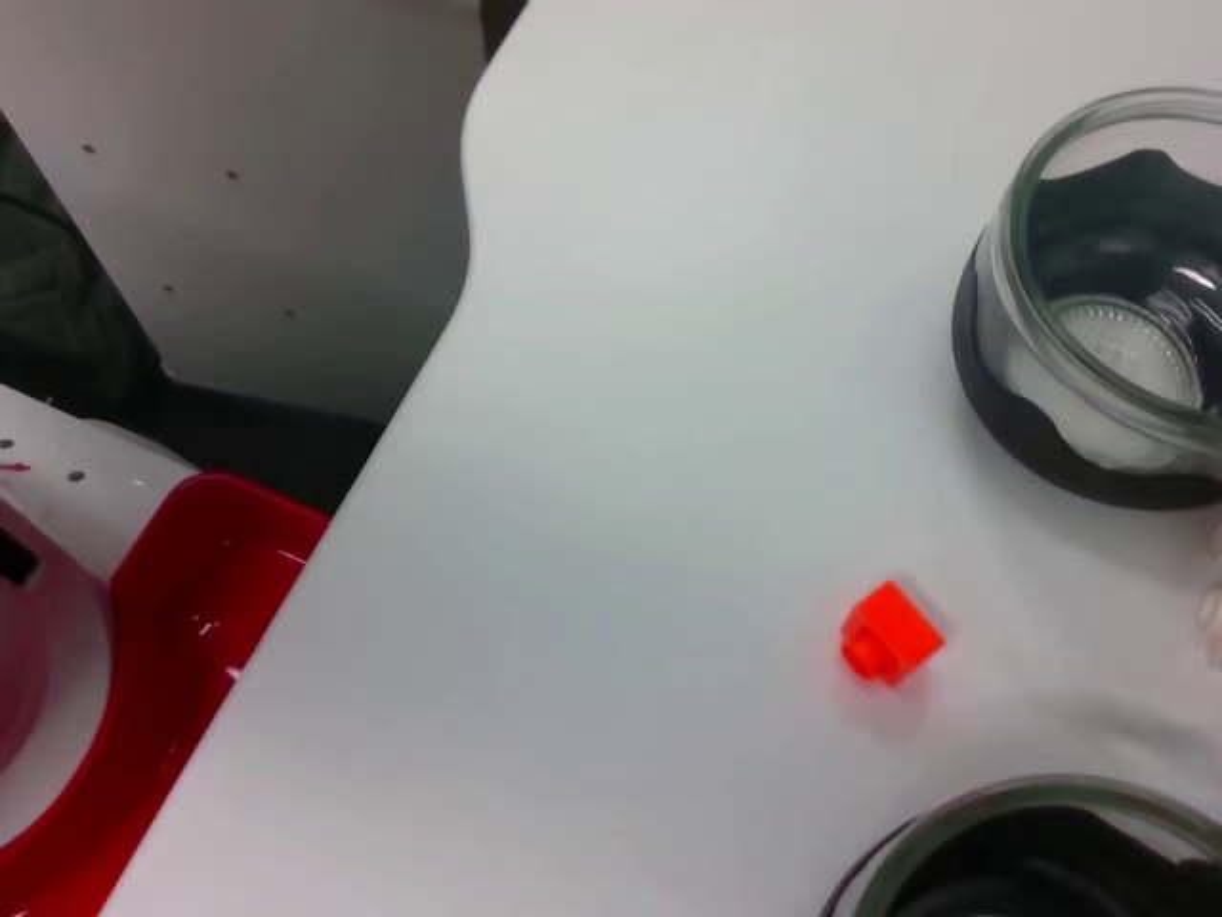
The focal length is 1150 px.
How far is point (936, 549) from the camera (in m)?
0.233
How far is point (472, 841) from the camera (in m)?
0.208
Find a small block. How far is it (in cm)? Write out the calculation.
Location: (888, 635)
Edge pixels: (850, 669), (918, 608)
Size in pixels = sqrt((918 - 850)^2 + (669 - 608)^2) = 91 px
Real size: about 1.8 cm
Depth = focal length * real size / size in pixels = 1150 * 1.8 / 91 = 22.7 cm
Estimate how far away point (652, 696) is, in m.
0.220
